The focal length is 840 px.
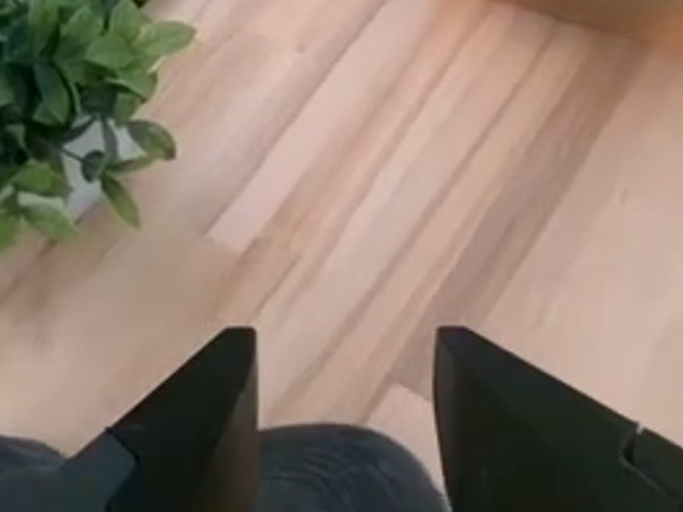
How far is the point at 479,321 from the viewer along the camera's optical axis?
393mm

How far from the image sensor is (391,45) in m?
0.481

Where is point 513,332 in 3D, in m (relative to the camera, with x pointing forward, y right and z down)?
(0.389, 0.077, 0.034)

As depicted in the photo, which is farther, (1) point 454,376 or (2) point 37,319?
(2) point 37,319

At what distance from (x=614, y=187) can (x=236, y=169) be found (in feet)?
0.627

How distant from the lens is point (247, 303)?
0.400 metres

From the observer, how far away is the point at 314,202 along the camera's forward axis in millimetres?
428

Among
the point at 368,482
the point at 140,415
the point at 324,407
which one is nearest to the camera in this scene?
the point at 140,415

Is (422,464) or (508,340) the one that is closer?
(422,464)

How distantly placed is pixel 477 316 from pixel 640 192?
0.353ft

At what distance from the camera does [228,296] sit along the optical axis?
0.402 meters

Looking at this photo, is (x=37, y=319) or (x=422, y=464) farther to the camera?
(x=37, y=319)

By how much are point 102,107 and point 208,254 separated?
100 mm

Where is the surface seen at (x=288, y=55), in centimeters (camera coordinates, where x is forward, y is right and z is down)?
(48.0, -3.2, -11.6)

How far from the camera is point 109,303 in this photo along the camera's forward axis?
0.403m

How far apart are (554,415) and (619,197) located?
1.194ft

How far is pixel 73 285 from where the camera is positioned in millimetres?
409

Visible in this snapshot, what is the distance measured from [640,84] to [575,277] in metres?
0.127

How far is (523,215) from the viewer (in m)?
0.420

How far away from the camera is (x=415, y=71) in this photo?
0.470 m

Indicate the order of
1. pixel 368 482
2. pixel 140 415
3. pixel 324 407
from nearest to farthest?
1. pixel 140 415
2. pixel 368 482
3. pixel 324 407

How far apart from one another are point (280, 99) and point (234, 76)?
0.033 m

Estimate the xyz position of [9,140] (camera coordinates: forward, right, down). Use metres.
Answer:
(0.361, -0.148, -0.051)
